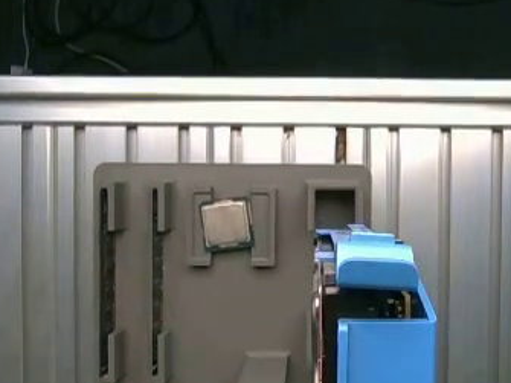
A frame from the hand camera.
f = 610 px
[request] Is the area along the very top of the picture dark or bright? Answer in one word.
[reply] Dark
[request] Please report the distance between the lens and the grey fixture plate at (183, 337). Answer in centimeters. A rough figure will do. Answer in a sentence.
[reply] The distance between the camera and the grey fixture plate at (183, 337) comes out to 45 cm.
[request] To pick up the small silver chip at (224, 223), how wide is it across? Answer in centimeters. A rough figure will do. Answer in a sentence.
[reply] Measured across, the small silver chip at (224, 223) comes to 3 cm.
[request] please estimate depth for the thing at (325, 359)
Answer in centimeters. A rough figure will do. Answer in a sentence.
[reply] In this image, the depth of the thing at (325, 359) is roughly 12 cm.
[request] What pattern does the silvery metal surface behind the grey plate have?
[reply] Straight vertical grooves
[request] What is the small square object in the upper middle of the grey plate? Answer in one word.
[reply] Chip
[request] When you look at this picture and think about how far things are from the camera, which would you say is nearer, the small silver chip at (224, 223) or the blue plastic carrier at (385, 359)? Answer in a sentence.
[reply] The nearer to the camera, of the small silver chip at (224, 223) and the blue plastic carrier at (385, 359), is the blue plastic carrier.
